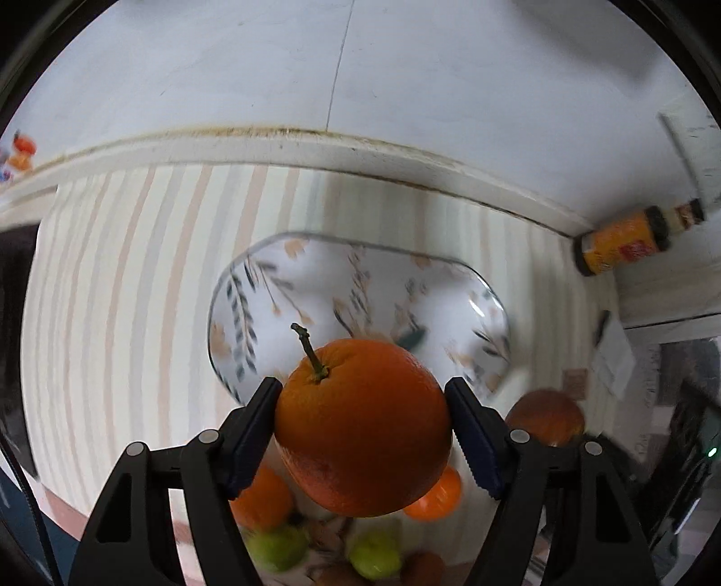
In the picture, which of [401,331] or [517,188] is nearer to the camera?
[401,331]

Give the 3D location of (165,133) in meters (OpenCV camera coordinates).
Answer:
(-0.209, -0.184, 0.193)

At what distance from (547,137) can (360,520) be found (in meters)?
0.425

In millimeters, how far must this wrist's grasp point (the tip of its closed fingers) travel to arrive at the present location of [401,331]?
129

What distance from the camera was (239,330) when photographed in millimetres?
218

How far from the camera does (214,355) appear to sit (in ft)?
0.645

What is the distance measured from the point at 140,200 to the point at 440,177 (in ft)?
1.121

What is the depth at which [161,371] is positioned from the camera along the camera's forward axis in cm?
20.7

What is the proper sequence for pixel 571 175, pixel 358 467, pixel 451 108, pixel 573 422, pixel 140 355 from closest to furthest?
1. pixel 358 467
2. pixel 573 422
3. pixel 451 108
4. pixel 140 355
5. pixel 571 175

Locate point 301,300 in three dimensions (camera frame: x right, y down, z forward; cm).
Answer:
(-5.3, -0.5, 23.8)

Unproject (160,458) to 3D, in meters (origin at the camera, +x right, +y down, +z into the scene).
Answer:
(-0.065, 0.049, 0.061)

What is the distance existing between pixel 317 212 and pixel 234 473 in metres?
0.244

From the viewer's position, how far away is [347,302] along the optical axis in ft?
0.810

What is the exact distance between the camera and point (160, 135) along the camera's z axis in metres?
0.192

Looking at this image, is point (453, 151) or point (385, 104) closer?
point (385, 104)

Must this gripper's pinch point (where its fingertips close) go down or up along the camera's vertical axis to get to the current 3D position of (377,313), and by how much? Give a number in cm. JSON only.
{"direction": "up", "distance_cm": 2.9}

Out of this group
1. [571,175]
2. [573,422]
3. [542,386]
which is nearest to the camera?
[573,422]

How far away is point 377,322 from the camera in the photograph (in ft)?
0.821

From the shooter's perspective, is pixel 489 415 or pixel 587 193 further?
pixel 587 193

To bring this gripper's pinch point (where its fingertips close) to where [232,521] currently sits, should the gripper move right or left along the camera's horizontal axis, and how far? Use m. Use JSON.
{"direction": "left", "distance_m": 0.030}

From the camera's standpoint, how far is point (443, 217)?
291mm

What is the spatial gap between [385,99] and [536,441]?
247 mm

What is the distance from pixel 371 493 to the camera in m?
0.081

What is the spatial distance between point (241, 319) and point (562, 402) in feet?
0.835

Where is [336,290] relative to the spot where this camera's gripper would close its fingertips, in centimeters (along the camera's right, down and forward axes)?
(-2.3, -4.9, 11.5)

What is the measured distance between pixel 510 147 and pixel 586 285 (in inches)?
10.90

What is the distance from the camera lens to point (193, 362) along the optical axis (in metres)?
0.216
